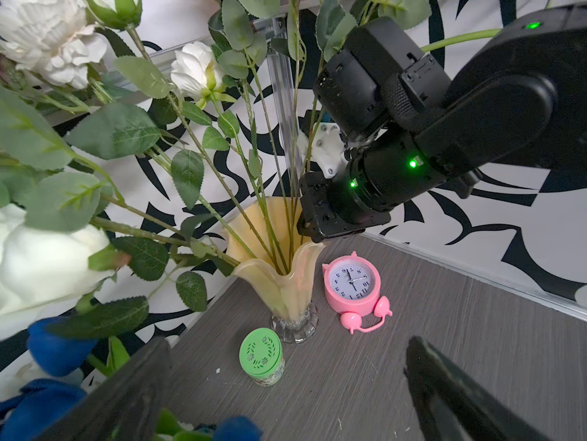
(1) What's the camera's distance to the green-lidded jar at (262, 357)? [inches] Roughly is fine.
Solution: The depth is 15 in.
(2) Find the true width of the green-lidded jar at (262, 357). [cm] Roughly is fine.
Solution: I'd say 7 cm.
